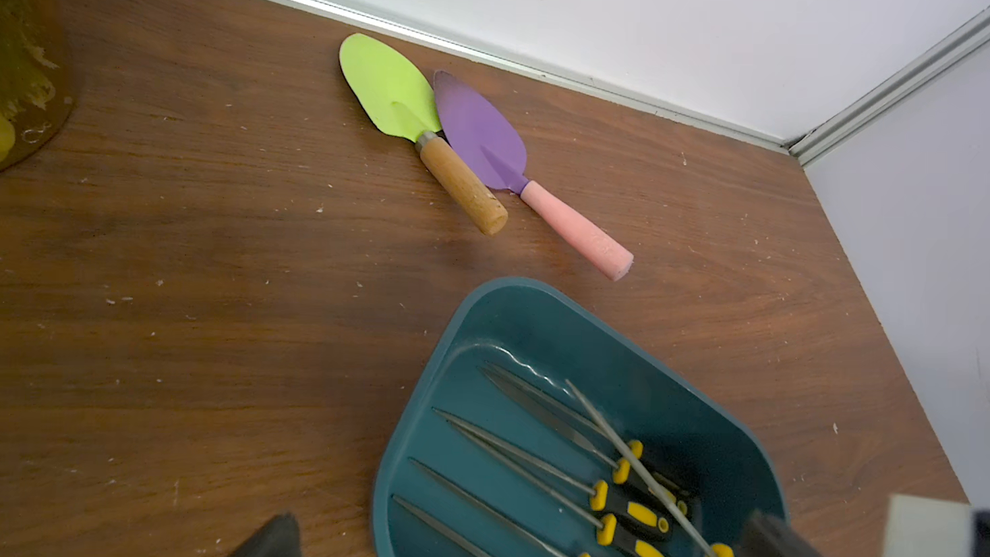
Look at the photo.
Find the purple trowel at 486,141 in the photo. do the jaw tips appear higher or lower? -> Lower.
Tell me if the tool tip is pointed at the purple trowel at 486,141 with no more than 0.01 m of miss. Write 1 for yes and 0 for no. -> 0
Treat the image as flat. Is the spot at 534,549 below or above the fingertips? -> Below.
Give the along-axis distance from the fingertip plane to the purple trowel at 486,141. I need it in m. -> Approximately 0.323 m.
